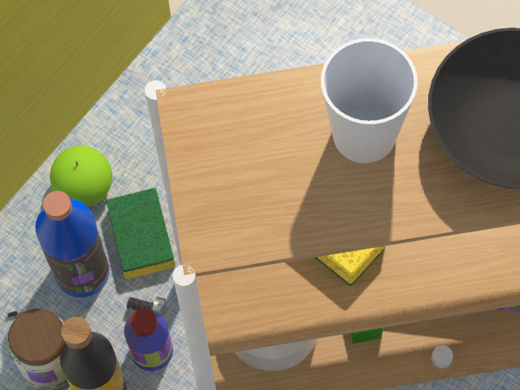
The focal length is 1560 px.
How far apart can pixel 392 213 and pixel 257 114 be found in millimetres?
157

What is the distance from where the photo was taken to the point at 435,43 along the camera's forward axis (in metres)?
2.005

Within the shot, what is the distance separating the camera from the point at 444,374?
5.976ft

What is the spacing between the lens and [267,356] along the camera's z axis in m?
1.786

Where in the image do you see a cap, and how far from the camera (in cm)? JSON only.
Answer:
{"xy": [442, 357], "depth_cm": 181.6}

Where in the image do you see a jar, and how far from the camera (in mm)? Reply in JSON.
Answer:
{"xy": [38, 348], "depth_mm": 1745}

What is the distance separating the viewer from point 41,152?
2508 millimetres

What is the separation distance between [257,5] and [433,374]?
54.5 centimetres

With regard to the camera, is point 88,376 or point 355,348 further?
point 355,348

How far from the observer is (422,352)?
6.014ft

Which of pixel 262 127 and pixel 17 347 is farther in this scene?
pixel 17 347

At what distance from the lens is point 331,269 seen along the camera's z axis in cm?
162.1

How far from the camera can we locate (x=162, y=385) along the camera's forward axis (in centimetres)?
183.4

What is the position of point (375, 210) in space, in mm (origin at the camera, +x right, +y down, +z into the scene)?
(104, 14, 1398)

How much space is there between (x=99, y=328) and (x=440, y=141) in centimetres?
63.6

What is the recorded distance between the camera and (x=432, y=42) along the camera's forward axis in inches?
78.98

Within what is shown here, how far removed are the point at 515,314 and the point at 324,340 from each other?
229 millimetres

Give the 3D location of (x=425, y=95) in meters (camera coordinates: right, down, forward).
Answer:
(0.153, -0.092, 1.443)

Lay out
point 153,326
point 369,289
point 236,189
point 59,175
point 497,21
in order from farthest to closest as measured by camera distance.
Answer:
point 497,21 > point 59,175 > point 153,326 > point 369,289 > point 236,189
